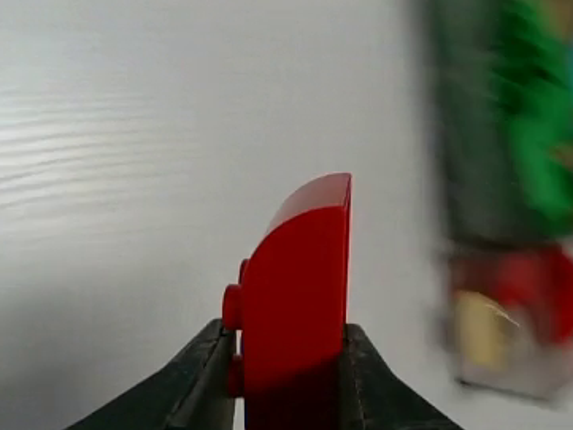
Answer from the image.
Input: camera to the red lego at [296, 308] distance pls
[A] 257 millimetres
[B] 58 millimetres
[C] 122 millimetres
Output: C
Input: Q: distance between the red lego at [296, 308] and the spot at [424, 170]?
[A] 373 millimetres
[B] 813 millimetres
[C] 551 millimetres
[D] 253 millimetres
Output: D
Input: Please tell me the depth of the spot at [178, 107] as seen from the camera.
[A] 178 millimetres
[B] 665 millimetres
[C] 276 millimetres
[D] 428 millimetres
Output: C
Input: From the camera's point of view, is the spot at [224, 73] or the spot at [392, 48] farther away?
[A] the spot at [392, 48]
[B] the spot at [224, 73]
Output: A
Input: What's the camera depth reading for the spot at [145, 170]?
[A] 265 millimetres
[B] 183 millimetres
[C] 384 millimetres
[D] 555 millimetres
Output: A
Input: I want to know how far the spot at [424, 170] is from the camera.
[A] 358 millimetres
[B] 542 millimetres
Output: A
